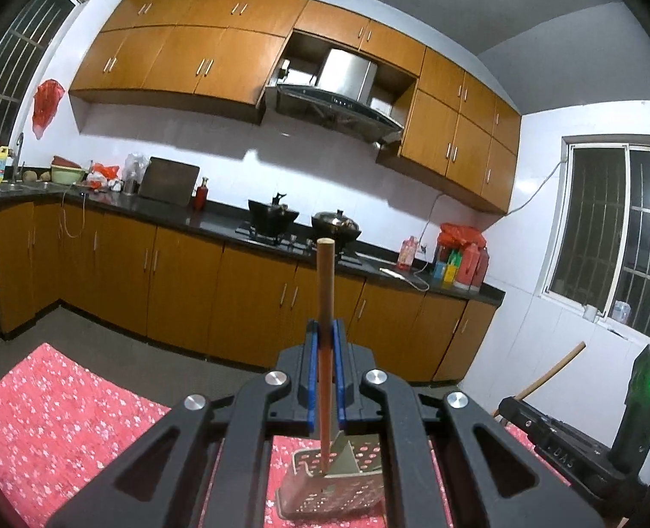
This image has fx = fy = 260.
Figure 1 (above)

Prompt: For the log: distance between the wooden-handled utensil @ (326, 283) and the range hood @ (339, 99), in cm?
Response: That's roughly 148 centimetres.

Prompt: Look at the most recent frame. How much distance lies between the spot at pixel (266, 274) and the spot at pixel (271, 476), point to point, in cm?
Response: Looks like 106 centimetres.

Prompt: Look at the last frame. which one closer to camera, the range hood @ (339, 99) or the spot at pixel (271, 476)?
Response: The spot at pixel (271, 476).

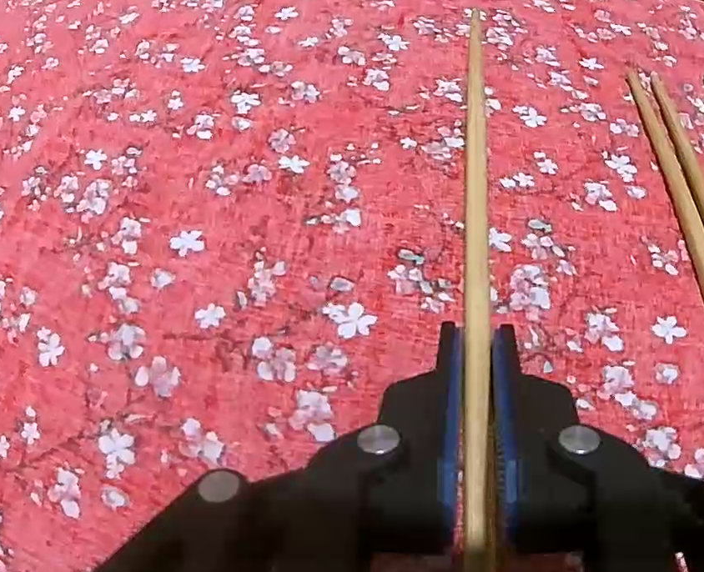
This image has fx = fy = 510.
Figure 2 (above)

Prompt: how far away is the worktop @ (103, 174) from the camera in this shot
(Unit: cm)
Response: Roughly 17 centimetres.

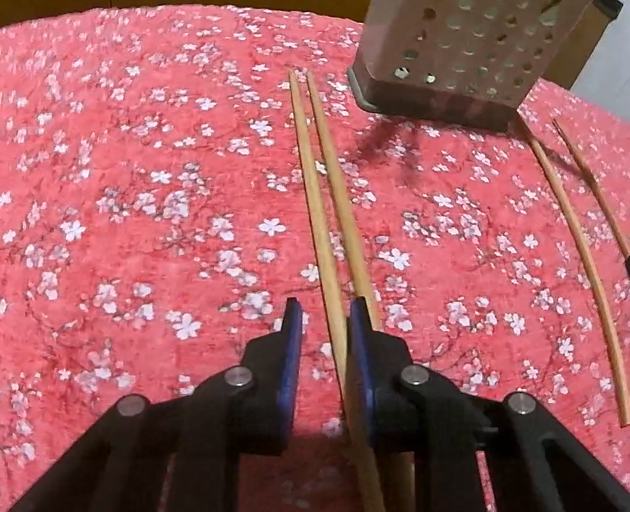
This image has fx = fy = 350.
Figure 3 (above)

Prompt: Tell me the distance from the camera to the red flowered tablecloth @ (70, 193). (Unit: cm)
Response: Around 14 centimetres.

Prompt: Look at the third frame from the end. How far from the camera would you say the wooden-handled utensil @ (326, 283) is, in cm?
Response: About 10 centimetres from the camera.

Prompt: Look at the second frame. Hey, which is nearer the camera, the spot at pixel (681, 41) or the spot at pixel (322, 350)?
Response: The spot at pixel (322, 350) is nearer.

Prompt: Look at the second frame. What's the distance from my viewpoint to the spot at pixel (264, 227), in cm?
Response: 15 centimetres, roughly.

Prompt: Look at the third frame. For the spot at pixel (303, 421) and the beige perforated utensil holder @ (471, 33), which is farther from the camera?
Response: It's the beige perforated utensil holder @ (471, 33).

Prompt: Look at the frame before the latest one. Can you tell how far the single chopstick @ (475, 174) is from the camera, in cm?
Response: Its depth is about 15 centimetres.

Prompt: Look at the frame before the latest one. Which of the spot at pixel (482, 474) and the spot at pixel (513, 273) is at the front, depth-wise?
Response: The spot at pixel (482, 474) is the nearer one.

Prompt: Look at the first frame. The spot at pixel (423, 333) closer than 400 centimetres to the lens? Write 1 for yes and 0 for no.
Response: 1

